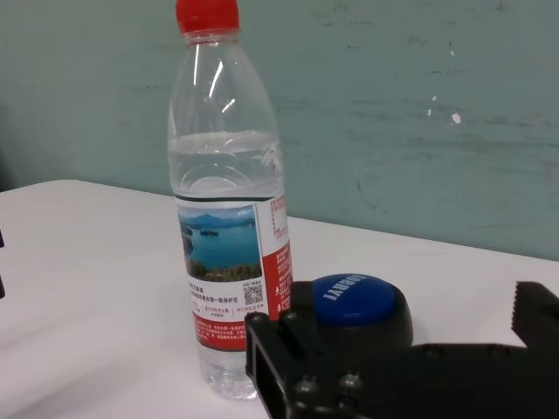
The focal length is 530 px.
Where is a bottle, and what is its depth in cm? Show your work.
Position in the image: (225, 165)
Edges: (176, 202), (283, 194)
Apparent span = sqrt((283 - 176)^2 + (202 - 194)^2) = 107 px
True span ≈ 5.8 cm
Depth = focal length * true span / apparent span = 530 * 5.8 / 107 = 28.7 cm
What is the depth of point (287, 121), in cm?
62.1
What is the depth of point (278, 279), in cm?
29.7
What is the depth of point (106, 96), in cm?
83.7
